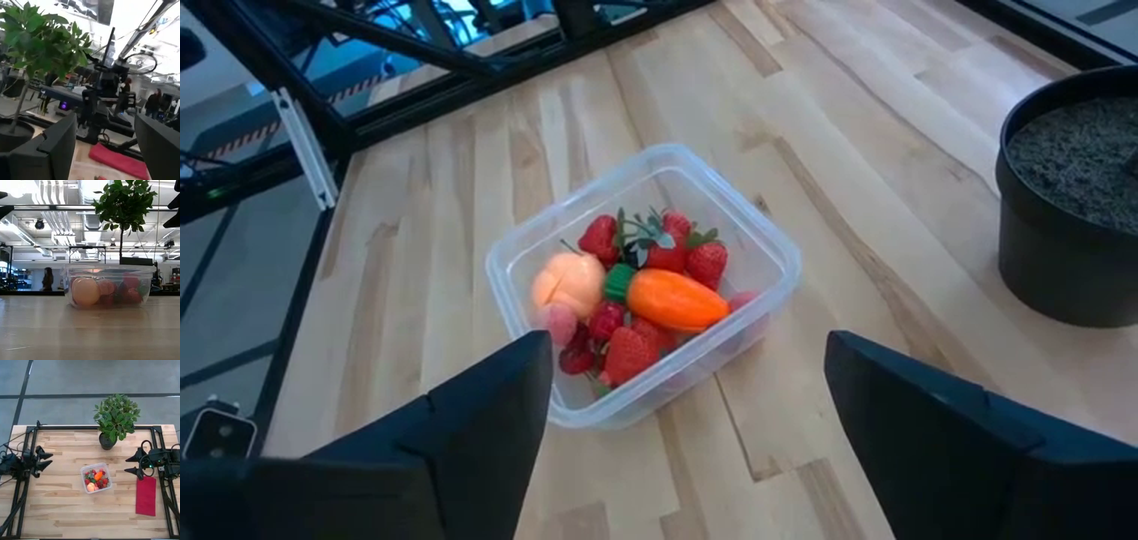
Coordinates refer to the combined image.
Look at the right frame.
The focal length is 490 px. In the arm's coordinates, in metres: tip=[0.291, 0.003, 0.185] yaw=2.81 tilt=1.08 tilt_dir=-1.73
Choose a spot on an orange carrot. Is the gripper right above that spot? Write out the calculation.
Orange carrot: pixel (674, 297)
Where the gripper would land: (788, 534)
Gap right in the picture ≈ -0.047 m
Gap up in the picture ≈ 0.135 m
Picture right, in the arm's axes = (cos(yaw), sin(yaw)) = (cos(2.81), sin(2.81)) = (-0.946, 0.326)
Picture up, in the arm's axes = (-sin(yaw), cos(yaw)) = (-0.326, -0.946)
Move = gap right * picture right + gap up * picture up = -0.047 * (-0.946, 0.326) + 0.135 * (-0.326, -0.946) = (0.000, -0.143) m
Target = tip + move = (0.291, 0.003) + (0.000, -0.143) = (0.291, -0.140) m
Distance to move = sqrt(0.000^2 + (-0.143)^2) = 0.143 m
Lined up (within 0.02 m)? 0.143 >= 0.02, so no
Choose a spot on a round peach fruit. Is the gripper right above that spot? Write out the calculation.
Round peach fruit: pixel (566, 283)
Where the gripper would land: (788, 534)
Gap right in the picture ≈ -0.123 m
Gap up in the picture ≈ 0.157 m
Picture right, in the arm's axes = (cos(yaw), sin(yaw)) = (cos(2.81), sin(2.81)) = (-0.946, 0.326)
Picture up, in the arm's axes = (-sin(yaw), cos(yaw)) = (-0.326, -0.946)
Move = gap right * picture right + gap up * picture up = -0.123 * (-0.946, 0.326) + 0.157 * (-0.326, -0.946) = (0.065, -0.189) m
Target = tip + move = (0.291, 0.003) + (0.065, -0.189) = (0.356, -0.186) m
Distance to move = sqrt(0.065^2 + (-0.189)^2) = 0.200 m
Lined up (within 0.02 m)? 0.200 >= 0.02, so no
